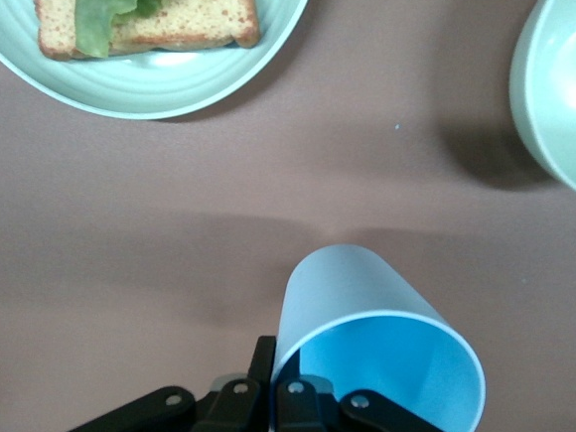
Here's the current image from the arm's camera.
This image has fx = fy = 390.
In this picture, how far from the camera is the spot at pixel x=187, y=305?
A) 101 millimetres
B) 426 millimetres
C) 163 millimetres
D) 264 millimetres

D

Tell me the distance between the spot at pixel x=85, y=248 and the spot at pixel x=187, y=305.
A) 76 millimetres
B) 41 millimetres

A

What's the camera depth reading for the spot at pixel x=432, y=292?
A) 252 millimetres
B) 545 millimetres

A

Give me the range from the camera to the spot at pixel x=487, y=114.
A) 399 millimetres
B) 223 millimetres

B

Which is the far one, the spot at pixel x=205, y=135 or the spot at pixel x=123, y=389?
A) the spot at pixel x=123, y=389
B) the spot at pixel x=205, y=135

A

